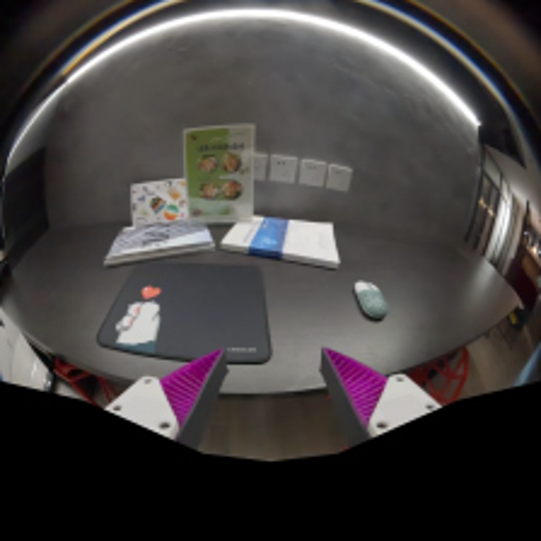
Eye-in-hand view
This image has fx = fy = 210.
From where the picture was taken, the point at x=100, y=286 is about 13.8 in away.
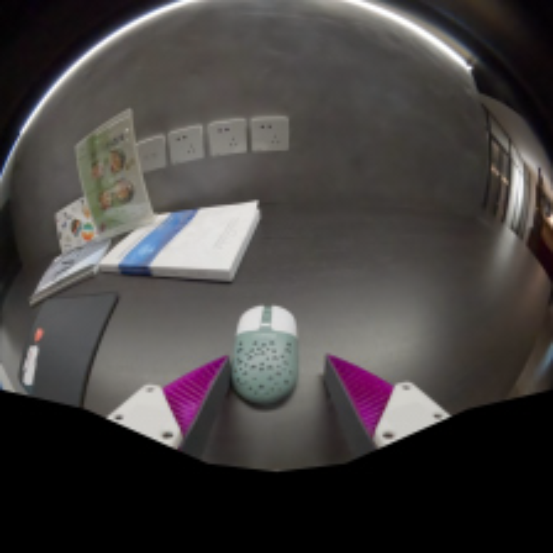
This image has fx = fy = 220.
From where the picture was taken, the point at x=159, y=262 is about 12.1 in away.
